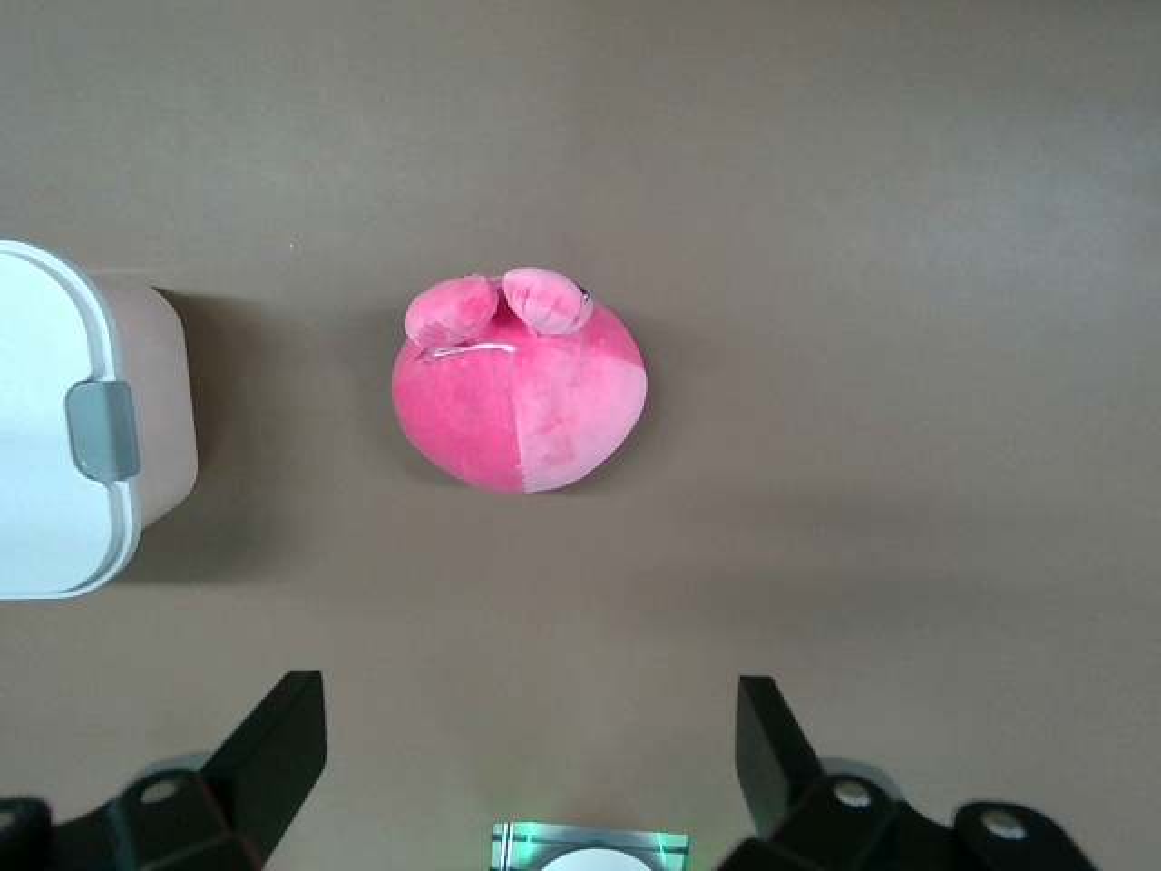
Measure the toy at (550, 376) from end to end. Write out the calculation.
Actual span: about 18.4 cm
Endpoints: (394, 401), (643, 362)
Apparent span = sqrt((643 - 394)^2 + (401 - 362)^2) = 252 px
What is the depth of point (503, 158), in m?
0.562
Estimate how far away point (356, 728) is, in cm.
66.2
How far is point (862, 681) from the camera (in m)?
0.657
